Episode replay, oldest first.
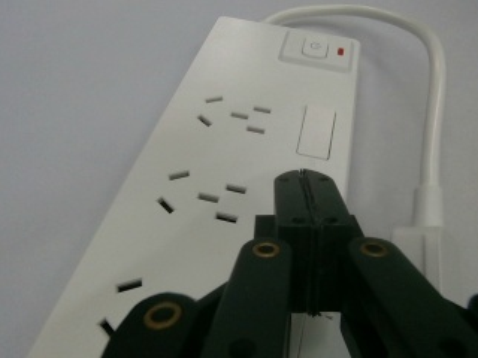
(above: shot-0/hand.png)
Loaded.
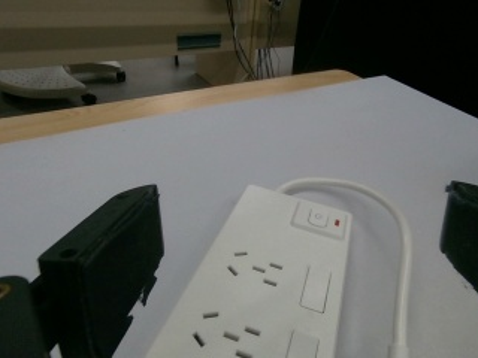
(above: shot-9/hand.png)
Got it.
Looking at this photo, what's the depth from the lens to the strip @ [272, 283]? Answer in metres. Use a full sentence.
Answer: The estimated depth of the strip @ [272, 283] from the camera is 0.187 m.
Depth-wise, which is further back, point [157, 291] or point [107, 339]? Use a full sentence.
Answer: Comparing point [107, 339] and point [157, 291], the more distant object is point [157, 291].
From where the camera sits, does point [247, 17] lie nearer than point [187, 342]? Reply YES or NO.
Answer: NO
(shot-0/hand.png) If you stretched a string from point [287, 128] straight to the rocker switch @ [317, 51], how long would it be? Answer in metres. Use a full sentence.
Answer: From point [287, 128] to the rocker switch @ [317, 51] it is 0.056 m.
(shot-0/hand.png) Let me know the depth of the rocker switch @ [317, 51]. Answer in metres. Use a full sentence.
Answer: The rocker switch @ [317, 51] sits 0.169 m from the camera.
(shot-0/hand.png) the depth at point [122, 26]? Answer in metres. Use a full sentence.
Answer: Seen from the camera, point [122, 26] lies at a depth of 0.230 m.
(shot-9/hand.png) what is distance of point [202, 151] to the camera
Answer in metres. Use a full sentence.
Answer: The estimated depth of point [202, 151] from the camera is 0.335 m.
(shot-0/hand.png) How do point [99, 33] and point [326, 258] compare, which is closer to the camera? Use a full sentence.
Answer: Out of point [99, 33] and point [326, 258], closest to the camera is point [326, 258].
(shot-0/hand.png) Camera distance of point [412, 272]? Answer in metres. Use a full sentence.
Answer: Point [412, 272] has a depth from the camera of 0.060 m.
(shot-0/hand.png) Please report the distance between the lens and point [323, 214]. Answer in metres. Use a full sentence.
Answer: Point [323, 214] appears at a camera distance of 0.078 m.
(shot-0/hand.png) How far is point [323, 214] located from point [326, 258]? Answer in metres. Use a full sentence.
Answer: From point [323, 214] to point [326, 258] it is 0.011 m.
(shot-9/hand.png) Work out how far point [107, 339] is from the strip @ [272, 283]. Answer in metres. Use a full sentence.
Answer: Taking depth into account, point [107, 339] and the strip @ [272, 283] are 0.129 m apart.
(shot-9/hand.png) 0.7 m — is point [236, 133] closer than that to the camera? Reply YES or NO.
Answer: YES
